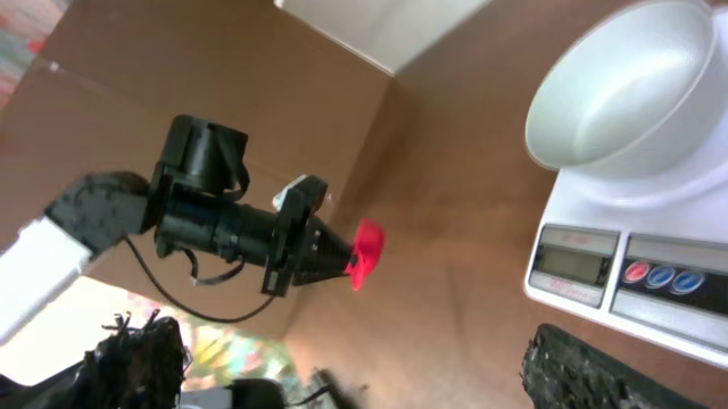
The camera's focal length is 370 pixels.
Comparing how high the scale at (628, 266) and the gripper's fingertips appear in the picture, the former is higher.
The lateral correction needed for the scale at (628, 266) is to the right.
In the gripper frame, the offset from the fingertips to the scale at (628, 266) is 17.6 cm right, 6.7 cm down and 13.2 cm forward.
